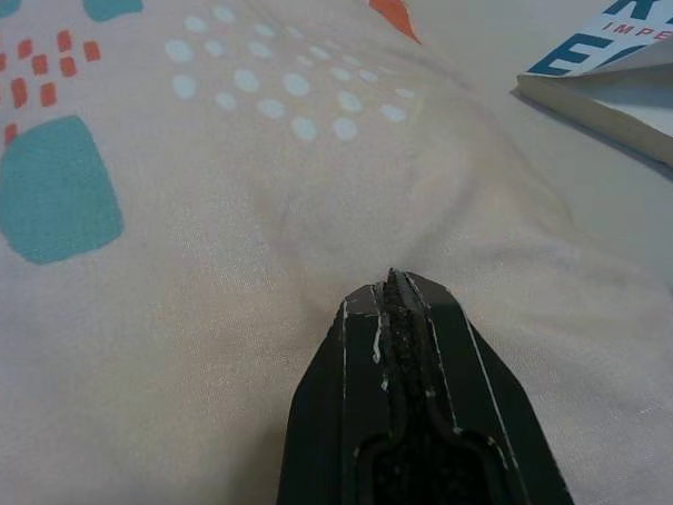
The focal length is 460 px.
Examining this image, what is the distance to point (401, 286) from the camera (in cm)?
10.1

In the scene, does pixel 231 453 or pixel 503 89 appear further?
pixel 503 89

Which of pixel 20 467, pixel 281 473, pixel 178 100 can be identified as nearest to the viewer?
pixel 281 473

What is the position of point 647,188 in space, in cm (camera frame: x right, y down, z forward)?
(14.2, -2.9, 20.6)

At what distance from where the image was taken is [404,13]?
7.49 inches

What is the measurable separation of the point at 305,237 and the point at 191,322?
3.2cm

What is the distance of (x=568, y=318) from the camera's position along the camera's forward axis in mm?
108

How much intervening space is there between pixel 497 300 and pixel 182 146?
8.3 cm

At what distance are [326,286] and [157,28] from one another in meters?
0.085

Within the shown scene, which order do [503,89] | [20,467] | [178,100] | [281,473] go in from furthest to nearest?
1. [503,89]
2. [178,100]
3. [20,467]
4. [281,473]

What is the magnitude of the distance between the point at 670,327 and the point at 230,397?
0.104 meters

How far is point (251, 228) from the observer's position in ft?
0.339

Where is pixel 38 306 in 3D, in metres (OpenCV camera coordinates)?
(-0.057, 0.010, 0.090)

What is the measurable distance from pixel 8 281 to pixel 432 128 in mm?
106

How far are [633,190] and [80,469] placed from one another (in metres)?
0.230

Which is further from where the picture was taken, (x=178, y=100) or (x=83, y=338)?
(x=178, y=100)

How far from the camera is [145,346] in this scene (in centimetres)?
9.0

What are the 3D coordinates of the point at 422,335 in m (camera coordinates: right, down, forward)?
(0.014, 0.014, 0.076)

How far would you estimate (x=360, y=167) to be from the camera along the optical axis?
116 mm

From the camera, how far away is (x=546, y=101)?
9.73 inches

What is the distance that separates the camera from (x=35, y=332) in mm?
88

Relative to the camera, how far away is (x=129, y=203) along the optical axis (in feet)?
0.322

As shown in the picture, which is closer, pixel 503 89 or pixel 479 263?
pixel 479 263
